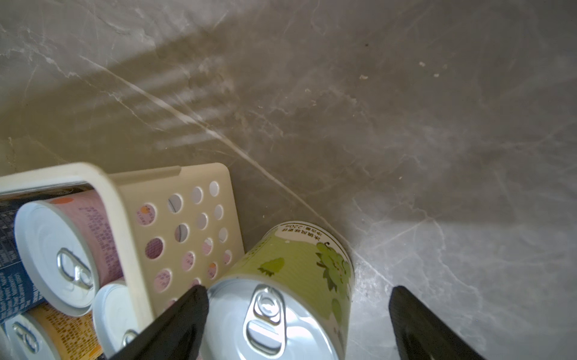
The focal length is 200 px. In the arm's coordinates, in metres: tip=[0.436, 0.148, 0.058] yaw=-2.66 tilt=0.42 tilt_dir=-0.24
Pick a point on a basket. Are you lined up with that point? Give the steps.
Basket: at (175, 218)
Spot straight below the gripper: (295, 297)
Gap right in the picture ≈ -0.055 m
Gap up in the picture ≈ 0.035 m
Picture right, in the arm's axes = (cos(yaw), sin(yaw)) = (cos(-2.66), sin(-2.66)) = (-0.886, -0.463)
Picture up, in the arm's axes = (-sin(yaw), cos(yaw)) = (0.463, -0.886)
Move = gap right × picture right + gap up × picture up = -0.055 × (-0.886, -0.463) + 0.035 × (0.463, -0.886) = (0.065, -0.006) m
Goal = tip + move = (0.436, 0.148) + (0.065, -0.006) = (0.501, 0.142) m
Length of the move = √(0.065² + (-0.006)²) = 0.065 m
Lined up (within 0.02 m)? 0.065 ≥ 0.02, so no
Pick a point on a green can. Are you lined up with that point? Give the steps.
Green can: at (299, 256)
Spot straight below the gripper: (295, 297)
Gap right in the picture ≈ -0.002 m
Gap up in the picture ≈ 0.013 m
Picture right, in the arm's axes = (cos(yaw), sin(yaw)) = (cos(-2.66), sin(-2.66)) = (-0.886, -0.463)
Picture up, in the arm's axes = (-sin(yaw), cos(yaw)) = (0.463, -0.886)
Move = gap right × picture right + gap up × picture up = -0.002 × (-0.886, -0.463) + 0.013 × (0.463, -0.886) = (0.008, -0.011) m
Goal = tip + move = (0.436, 0.148) + (0.008, -0.011) = (0.444, 0.137) m
Length of the move = √(0.008² + (-0.011)²) = 0.014 m
Lined up (within 0.02 m)? 0.014 < 0.02, so yes
